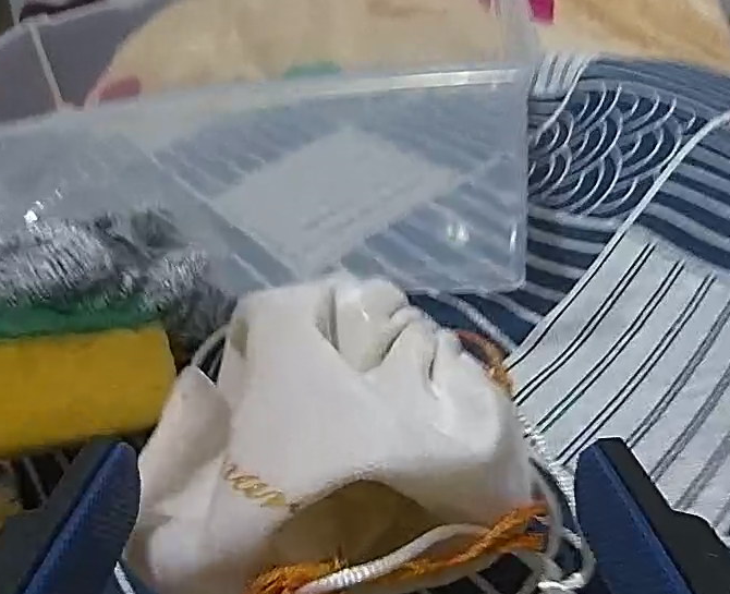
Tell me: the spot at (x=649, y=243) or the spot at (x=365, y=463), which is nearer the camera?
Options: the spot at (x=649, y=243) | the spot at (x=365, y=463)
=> the spot at (x=365, y=463)
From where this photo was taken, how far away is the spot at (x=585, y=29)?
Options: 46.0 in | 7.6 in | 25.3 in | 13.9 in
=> 25.3 in
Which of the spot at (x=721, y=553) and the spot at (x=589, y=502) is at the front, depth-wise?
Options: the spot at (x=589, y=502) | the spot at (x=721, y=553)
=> the spot at (x=721, y=553)
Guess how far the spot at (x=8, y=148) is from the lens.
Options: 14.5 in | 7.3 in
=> 7.3 in
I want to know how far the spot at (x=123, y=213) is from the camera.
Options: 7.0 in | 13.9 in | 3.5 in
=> 7.0 in
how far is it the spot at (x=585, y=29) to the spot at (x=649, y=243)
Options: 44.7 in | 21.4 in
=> 21.4 in
